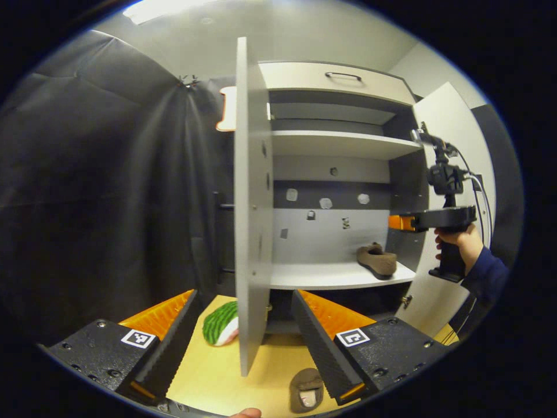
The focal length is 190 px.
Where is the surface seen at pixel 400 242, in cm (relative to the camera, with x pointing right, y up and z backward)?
(45.7, -13.4, -56.8)

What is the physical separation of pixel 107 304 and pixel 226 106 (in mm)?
1051

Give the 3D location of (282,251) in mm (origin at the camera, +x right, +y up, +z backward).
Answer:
(22, -199, -760)

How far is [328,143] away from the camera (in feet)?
1.67

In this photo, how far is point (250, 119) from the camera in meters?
0.21

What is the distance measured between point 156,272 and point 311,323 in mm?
762

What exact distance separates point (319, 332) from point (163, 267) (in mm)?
813

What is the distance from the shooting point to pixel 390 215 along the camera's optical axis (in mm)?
682

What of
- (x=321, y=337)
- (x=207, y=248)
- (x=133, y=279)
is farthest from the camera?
(x=207, y=248)

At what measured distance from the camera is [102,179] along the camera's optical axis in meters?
0.34

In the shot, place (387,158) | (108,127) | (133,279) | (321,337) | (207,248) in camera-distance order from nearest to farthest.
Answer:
(321,337) → (108,127) → (133,279) → (387,158) → (207,248)

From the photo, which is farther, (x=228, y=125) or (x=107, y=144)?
(x=228, y=125)

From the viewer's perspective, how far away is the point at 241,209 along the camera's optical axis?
0.20 meters

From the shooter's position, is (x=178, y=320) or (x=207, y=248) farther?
(x=207, y=248)

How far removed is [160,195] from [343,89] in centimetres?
80.3

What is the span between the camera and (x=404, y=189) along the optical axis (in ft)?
1.81

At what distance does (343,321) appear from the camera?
93 mm

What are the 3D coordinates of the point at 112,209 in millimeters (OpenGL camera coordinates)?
(-487, 0, -388)

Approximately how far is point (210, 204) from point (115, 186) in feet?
1.55

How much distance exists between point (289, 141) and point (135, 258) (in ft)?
2.22

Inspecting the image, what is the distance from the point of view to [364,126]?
0.65 meters

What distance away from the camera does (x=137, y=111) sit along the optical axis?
1.435ft
